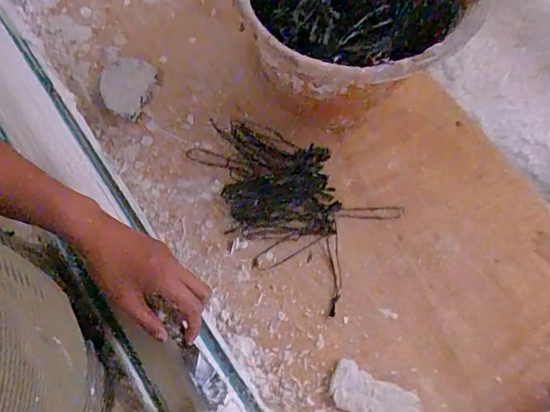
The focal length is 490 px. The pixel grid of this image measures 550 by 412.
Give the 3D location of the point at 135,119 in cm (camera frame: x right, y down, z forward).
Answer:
(-19.7, -12.2, 67.3)

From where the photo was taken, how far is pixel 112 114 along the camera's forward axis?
2.186 ft

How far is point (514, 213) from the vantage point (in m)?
0.700

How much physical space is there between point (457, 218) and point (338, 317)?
0.711ft

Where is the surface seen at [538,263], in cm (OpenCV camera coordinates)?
(33.9, 7.7, 67.5)

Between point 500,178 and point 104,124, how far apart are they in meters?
0.551

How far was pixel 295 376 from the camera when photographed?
1.933ft

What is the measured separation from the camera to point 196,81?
706 millimetres

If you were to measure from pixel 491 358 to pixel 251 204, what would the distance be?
35.4 centimetres

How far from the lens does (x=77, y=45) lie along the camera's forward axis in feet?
2.301

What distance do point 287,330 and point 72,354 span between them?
27.9 centimetres

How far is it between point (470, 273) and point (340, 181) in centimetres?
20.5

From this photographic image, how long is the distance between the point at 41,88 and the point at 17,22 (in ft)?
0.374

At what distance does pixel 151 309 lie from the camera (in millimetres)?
485

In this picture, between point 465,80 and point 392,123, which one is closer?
point 392,123

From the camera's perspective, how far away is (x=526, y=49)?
67.56 inches

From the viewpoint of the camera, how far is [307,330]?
0.605 metres

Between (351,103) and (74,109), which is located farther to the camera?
(351,103)

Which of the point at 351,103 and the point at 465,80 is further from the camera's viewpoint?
the point at 465,80

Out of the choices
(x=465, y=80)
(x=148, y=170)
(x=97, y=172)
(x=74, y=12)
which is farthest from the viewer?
(x=465, y=80)

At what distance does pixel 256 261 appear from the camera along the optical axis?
631 millimetres

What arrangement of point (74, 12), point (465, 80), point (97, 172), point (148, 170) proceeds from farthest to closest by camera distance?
point (465, 80)
point (74, 12)
point (148, 170)
point (97, 172)

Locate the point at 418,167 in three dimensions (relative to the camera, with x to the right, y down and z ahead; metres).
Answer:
(0.194, -0.050, 0.701)
